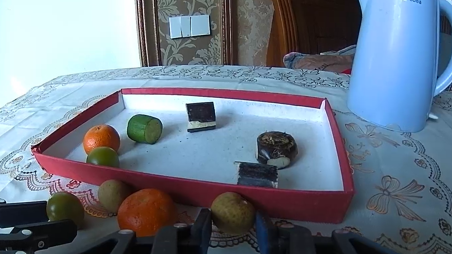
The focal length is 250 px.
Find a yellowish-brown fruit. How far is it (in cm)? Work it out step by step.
Position in the image: (233, 212)
Endpoints: (233, 192), (233, 235)
Size in the image = 235 - 192 = 43 px
Physical size ~ 2.6 cm
Depth = focal length * physical size / size in the image = 250 * 2.6 / 43 = 15.1 cm
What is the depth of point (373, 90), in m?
0.328
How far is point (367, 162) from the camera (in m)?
0.250
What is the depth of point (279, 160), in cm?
23.1
